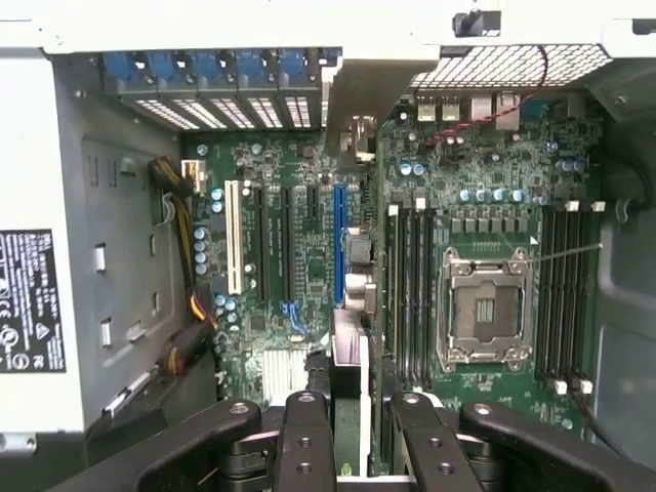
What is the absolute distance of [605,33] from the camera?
160mm

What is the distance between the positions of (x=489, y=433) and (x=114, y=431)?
0.175 metres

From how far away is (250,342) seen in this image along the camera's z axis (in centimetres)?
32.4

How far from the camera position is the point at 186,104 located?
0.224 m

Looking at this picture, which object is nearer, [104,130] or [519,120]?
[104,130]

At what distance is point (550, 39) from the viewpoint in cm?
16.0

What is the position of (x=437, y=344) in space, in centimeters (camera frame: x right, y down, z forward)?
(8.9, 7.6, 32.5)

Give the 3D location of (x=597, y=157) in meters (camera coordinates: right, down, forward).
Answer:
(0.211, -0.073, 0.311)

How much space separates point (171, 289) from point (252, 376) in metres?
0.099

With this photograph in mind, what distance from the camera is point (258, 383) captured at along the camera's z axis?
12.92 inches

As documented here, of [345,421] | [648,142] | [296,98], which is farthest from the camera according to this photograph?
[648,142]

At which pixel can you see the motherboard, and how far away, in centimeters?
[482, 185], 31.3 centimeters

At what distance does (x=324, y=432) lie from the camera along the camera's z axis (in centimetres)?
9.1

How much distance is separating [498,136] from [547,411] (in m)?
0.229

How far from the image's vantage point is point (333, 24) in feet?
0.520

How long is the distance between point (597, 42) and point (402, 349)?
9.27 inches

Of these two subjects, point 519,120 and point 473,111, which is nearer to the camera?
point 473,111

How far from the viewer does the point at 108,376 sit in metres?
0.203
